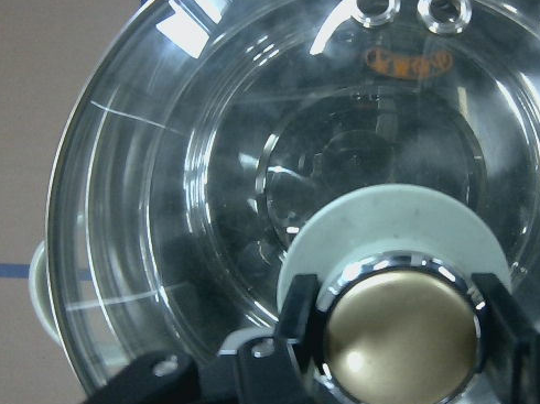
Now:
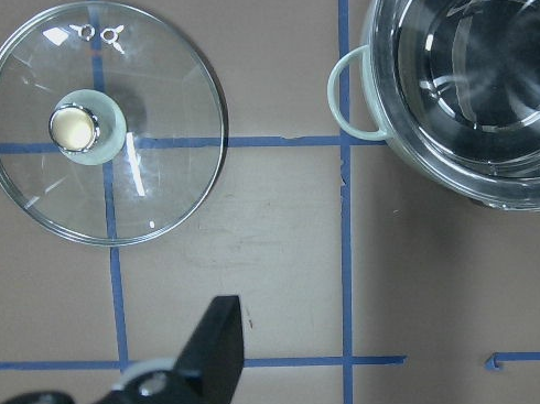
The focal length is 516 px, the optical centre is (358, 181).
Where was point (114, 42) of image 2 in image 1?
out of view
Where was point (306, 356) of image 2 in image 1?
out of view
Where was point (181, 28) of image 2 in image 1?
out of view
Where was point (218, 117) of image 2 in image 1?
out of view
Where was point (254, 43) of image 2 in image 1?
[11, 128]
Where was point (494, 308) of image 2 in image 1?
out of view
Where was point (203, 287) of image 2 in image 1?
out of view
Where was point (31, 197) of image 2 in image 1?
out of view
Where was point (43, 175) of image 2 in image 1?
out of view
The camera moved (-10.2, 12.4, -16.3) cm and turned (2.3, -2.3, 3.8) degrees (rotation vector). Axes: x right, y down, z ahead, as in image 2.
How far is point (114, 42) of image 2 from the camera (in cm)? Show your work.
In image 1: out of view, so can't triangulate
Depth ~ 47.8 cm
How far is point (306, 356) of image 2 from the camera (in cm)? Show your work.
In image 1: out of view, so can't triangulate
Depth ~ 53.5 cm
